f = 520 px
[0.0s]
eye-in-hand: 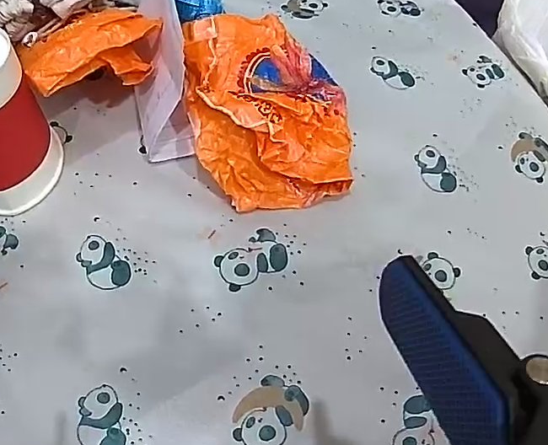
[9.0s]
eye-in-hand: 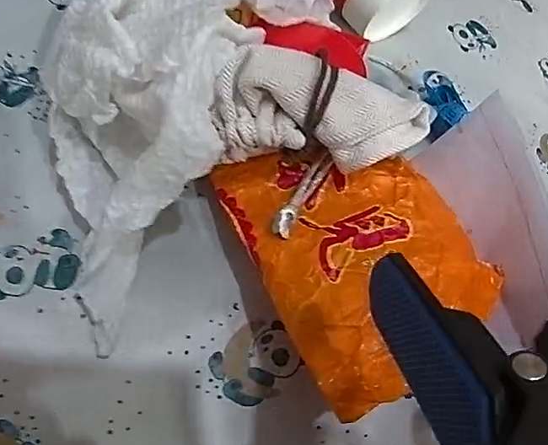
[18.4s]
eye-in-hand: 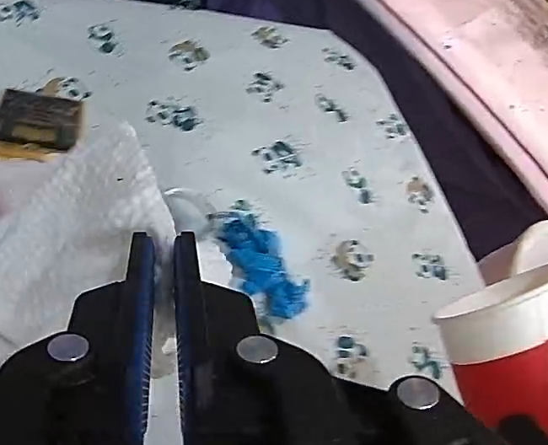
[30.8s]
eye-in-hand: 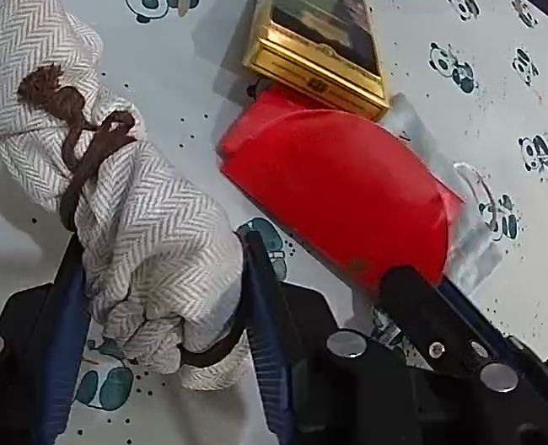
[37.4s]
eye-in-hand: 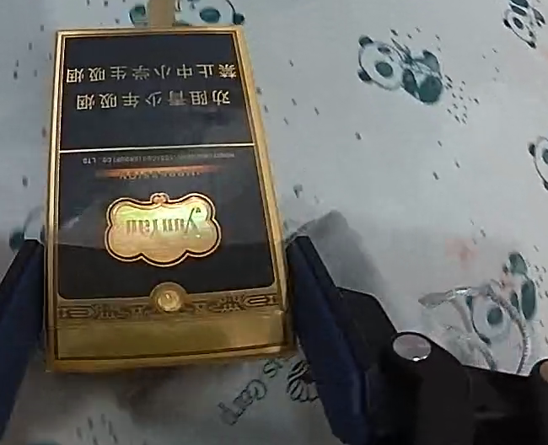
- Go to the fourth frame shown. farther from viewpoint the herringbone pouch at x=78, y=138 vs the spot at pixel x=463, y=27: The spot at pixel x=463, y=27.
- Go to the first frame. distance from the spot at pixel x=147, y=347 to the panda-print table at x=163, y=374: 15 millimeters.
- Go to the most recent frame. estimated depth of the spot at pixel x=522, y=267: 172 millimeters.
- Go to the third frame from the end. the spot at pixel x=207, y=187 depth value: 338 millimeters.
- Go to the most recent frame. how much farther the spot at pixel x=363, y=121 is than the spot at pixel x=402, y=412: 88 millimeters.
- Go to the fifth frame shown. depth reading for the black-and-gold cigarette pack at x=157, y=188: 119 millimeters.
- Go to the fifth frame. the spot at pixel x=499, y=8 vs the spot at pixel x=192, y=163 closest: The spot at pixel x=192, y=163.
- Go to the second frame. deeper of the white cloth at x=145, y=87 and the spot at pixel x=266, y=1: The spot at pixel x=266, y=1.
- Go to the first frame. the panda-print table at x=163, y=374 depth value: 221 millimeters.
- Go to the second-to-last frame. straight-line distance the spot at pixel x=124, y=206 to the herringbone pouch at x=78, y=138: 17 millimeters.
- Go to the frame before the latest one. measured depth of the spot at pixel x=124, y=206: 98 millimeters.
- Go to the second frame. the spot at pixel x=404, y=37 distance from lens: 285 millimeters.
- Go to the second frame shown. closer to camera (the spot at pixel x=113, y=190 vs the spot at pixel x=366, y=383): The spot at pixel x=366, y=383.
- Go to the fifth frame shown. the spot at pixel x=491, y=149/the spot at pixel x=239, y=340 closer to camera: The spot at pixel x=239, y=340.
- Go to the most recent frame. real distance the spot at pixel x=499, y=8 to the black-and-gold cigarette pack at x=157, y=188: 189 millimeters.
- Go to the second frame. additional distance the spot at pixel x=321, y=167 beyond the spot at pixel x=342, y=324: 30 millimeters.
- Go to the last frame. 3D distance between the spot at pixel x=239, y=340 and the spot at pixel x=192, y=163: 44 millimeters.
